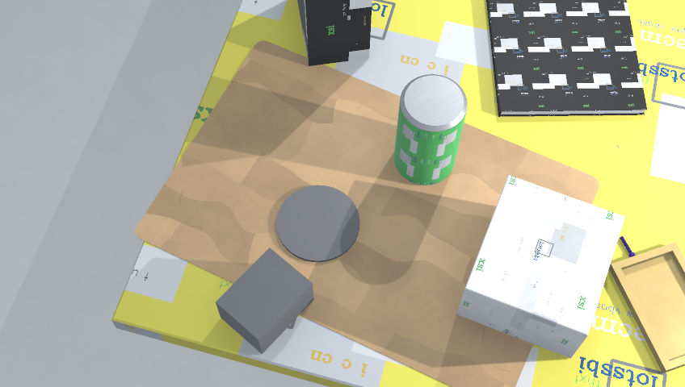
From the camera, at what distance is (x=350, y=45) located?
1.07 meters

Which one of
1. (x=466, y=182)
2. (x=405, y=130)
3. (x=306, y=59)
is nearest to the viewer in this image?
(x=405, y=130)

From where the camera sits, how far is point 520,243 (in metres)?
0.91

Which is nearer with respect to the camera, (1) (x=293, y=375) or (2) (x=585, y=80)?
(1) (x=293, y=375)

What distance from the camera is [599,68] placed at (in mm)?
1078

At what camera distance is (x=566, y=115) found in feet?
3.49

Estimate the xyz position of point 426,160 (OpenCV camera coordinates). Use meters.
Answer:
(0.085, -0.034, 0.968)

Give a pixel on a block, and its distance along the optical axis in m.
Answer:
(265, 300), 0.915 m

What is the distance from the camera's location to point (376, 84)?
108.2cm

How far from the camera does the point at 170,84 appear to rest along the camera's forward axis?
2.20 m

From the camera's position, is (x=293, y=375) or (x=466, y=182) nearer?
(x=293, y=375)

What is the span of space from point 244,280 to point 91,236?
3.902 feet

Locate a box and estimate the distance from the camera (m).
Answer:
[541, 267], 0.901 m

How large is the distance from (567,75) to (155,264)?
50.1cm

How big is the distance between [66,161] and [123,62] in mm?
283

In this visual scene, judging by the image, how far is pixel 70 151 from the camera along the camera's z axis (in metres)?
2.12

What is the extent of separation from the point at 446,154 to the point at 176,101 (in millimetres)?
1321

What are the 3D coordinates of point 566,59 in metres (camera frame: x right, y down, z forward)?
(0.255, -0.153, 1.084)

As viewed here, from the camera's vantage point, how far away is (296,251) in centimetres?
98.3
